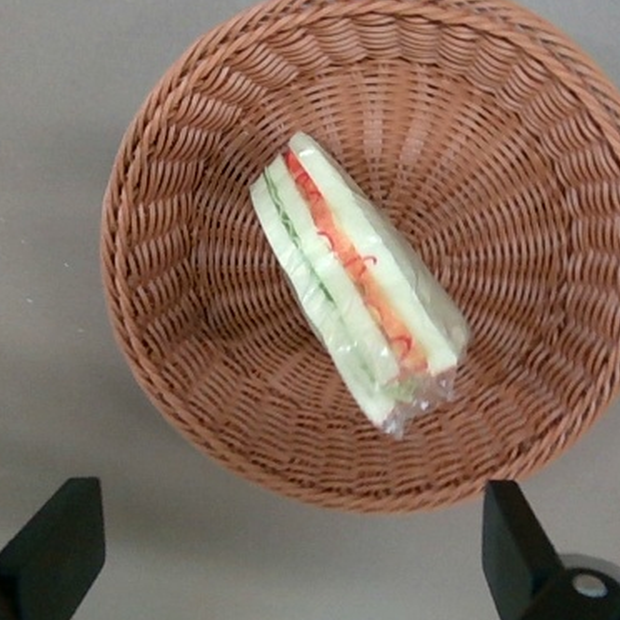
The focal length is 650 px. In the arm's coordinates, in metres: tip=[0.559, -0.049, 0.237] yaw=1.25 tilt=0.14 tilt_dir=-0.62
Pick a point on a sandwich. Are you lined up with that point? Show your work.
Sandwich: pixel (357, 279)
Spot straight below the gripper: (330, 305)
Offset right in the image ≈ 0.013 m
Offset up in the image ≈ 0.013 m
Image right, in the arm's axes = (cos(yaw), sin(yaw)) = (cos(1.25), sin(1.25)) = (0.315, 0.949)
Image up, in the arm's axes = (-sin(yaw), cos(yaw)) = (-0.949, 0.315)
Move = offset right * image right + offset up * image up = 0.013 * (0.315, 0.949) + 0.013 * (-0.949, 0.315) = (-0.008, 0.016) m
Target = tip + move = (0.559, -0.049) + (-0.008, 0.016) = (0.551, -0.033) m
Distance to move = sqrt((-0.008)^2 + 0.016^2) = 0.018 m
Lined up (within 0.02 m)? 0.018 < 0.02, so yes
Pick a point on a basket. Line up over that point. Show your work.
Basket: pixel (542, 207)
Spot straight below the gripper: (330, 305)
Offset right in the image ≈ 0.116 m
Offset up in the image ≈ 0.030 m
Image right, in the arm's axes = (cos(yaw), sin(yaw)) = (cos(1.25), sin(1.25)) = (0.315, 0.949)
Image up, in the arm's axes = (-sin(yaw), cos(yaw)) = (-0.949, 0.315)
Move = offset right * image right + offset up * image up = 0.116 * (0.315, 0.949) + 0.030 * (-0.949, 0.315) = (0.008, 0.120) m
Target = tip + move = (0.559, -0.049) + (0.008, 0.120) = (0.567, 0.071) m
Distance to move = sqrt(0.008^2 + 0.120^2) = 0.120 m
Lined up before the move (within 0.02 m)? 0.120 >= 0.02, so no
